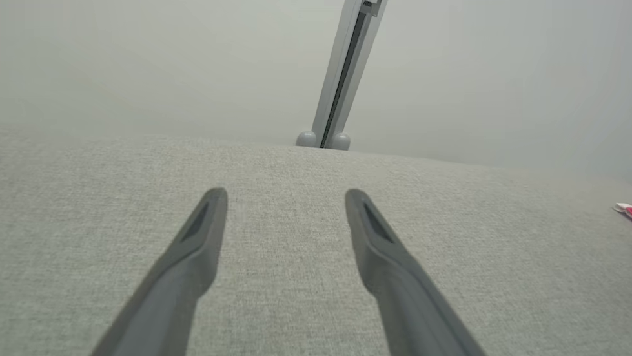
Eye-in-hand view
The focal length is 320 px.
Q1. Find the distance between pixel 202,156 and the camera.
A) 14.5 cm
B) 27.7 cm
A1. B

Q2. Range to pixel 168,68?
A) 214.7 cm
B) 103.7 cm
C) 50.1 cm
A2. C

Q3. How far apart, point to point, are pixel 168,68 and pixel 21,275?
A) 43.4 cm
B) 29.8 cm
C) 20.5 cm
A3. A

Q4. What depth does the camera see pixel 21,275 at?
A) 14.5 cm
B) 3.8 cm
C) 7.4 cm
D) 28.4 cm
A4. A

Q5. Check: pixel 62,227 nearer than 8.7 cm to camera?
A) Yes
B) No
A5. B

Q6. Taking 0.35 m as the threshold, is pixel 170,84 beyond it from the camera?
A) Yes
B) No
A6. A

